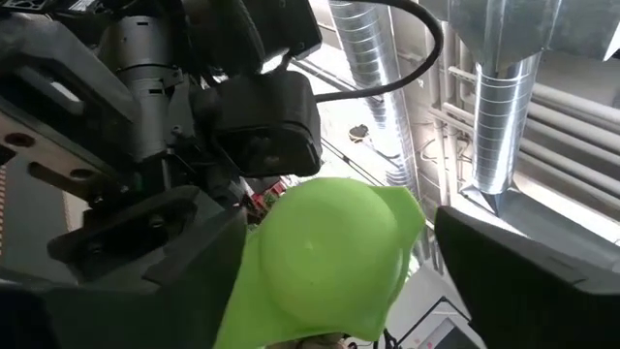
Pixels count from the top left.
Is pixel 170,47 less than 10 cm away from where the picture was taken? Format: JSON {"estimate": false}
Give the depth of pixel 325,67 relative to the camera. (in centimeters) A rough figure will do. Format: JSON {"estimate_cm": 402}
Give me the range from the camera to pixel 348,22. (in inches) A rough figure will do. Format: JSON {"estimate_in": 106}
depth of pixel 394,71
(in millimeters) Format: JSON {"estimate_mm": 3150}
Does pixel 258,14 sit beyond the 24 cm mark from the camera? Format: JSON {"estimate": false}
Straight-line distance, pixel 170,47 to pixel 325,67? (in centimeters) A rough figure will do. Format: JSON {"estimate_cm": 407}
